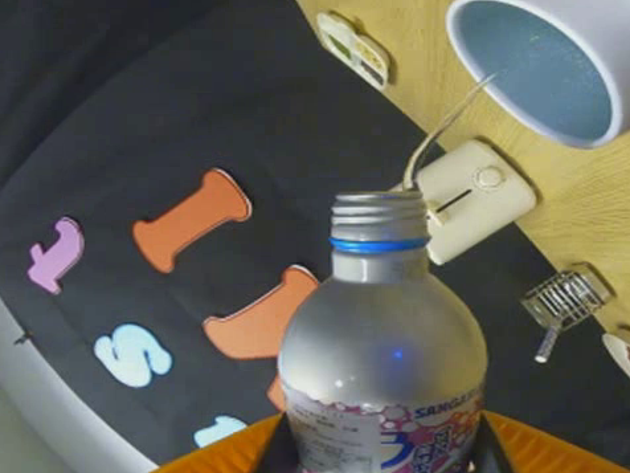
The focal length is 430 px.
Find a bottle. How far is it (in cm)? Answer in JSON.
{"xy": [380, 355], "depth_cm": 10.4}
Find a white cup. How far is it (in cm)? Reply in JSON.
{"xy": [616, 35], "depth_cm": 7.3}
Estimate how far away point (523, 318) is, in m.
0.859
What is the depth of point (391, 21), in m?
0.384
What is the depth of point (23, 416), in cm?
136.4
